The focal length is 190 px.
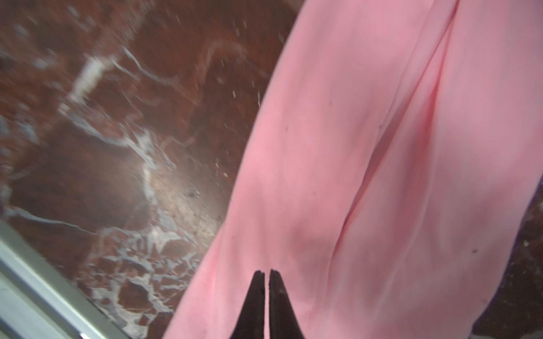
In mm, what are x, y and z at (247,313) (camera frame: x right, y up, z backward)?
(-6, -47, -67)

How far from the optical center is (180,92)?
139 mm

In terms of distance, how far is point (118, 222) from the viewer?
140 millimetres

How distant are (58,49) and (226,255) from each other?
0.180m

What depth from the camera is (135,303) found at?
14.2cm

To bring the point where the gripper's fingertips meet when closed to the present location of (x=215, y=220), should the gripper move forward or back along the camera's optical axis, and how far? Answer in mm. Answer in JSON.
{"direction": "forward", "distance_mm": 48}

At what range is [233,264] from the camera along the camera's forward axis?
0.427ft

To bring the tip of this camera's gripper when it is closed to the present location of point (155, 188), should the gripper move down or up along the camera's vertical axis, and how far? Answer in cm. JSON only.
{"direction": "up", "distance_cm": 3.8}

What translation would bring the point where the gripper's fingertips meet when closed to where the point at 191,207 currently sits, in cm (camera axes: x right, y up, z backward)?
(-5.3, 2.5, -4.7)

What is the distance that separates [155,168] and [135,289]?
0.086 m

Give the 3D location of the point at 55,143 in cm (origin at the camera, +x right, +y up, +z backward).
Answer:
(-15.0, 1.8, -13.7)

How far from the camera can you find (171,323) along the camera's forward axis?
0.143 m

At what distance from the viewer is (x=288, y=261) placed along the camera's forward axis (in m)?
0.135

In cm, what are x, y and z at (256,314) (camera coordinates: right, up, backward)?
(-0.3, -4.7, -6.7)

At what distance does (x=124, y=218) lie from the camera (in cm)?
14.0

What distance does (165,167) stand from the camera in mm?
140

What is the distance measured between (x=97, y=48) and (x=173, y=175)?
100mm

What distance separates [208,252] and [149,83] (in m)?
0.123

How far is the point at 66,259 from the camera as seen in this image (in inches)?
5.48

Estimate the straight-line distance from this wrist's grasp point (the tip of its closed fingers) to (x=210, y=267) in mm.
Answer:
64

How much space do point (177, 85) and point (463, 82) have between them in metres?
0.193

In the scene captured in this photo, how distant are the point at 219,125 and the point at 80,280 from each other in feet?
0.484
